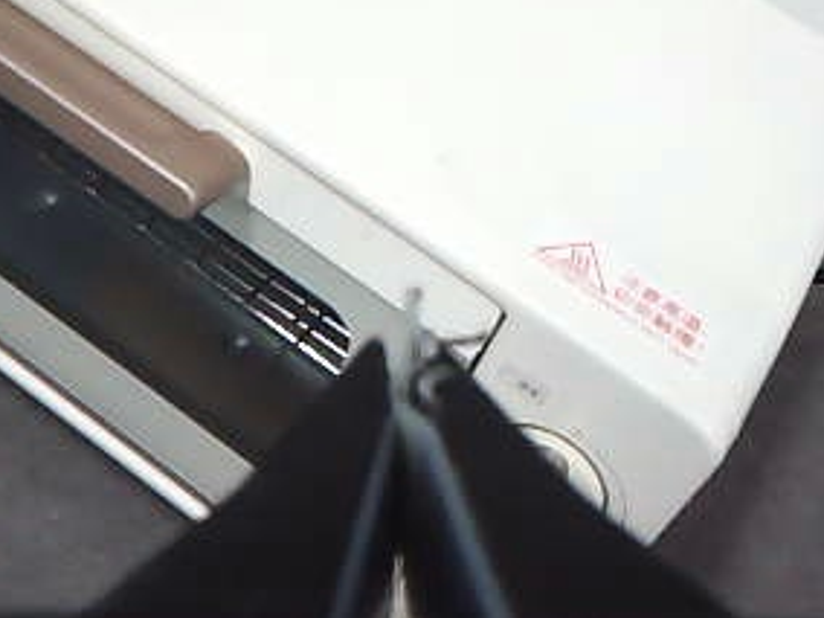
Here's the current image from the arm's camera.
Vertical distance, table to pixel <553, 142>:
202 millimetres
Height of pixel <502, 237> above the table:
202 millimetres
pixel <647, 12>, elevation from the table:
203 millimetres
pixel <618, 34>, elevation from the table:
203 millimetres
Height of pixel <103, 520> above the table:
0 millimetres
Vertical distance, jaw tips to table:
332 millimetres
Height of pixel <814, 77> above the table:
203 millimetres
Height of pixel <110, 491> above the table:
0 millimetres
